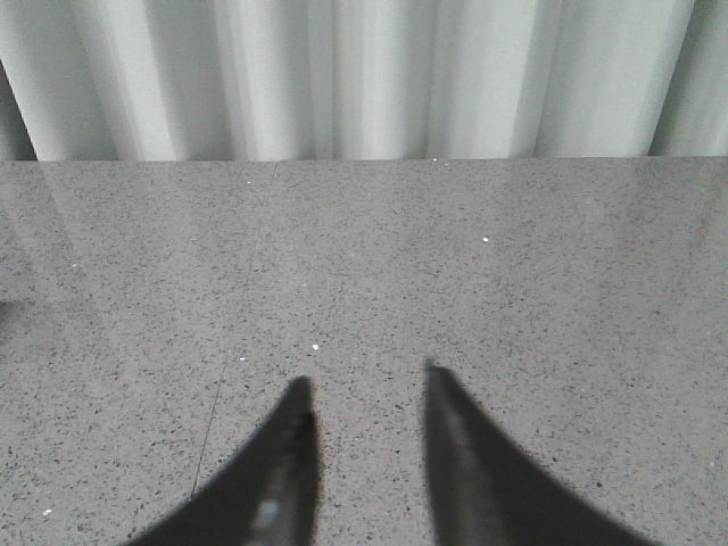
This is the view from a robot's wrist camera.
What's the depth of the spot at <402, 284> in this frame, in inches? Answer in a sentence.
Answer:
In this image, the depth of the spot at <402, 284> is roughly 18.7 in.
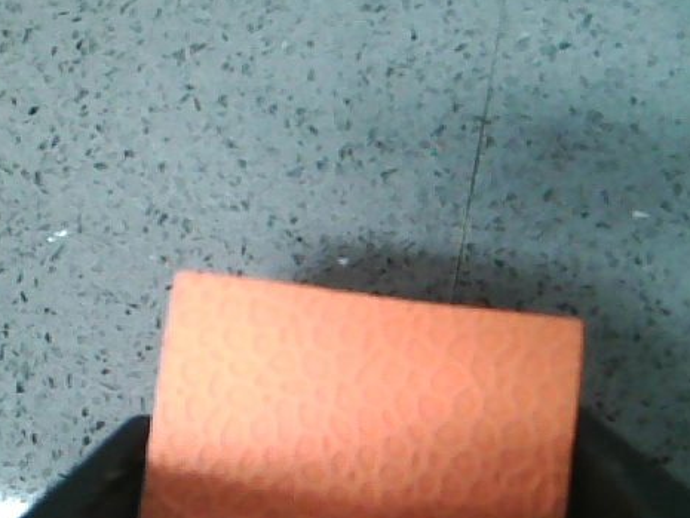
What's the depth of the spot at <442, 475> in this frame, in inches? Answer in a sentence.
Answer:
In this image, the depth of the spot at <442, 475> is roughly 3.9 in.
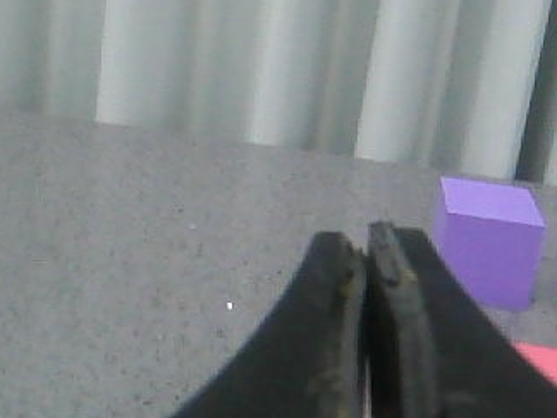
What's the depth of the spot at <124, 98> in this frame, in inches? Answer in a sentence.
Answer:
In this image, the depth of the spot at <124, 98> is roughly 29.6 in.
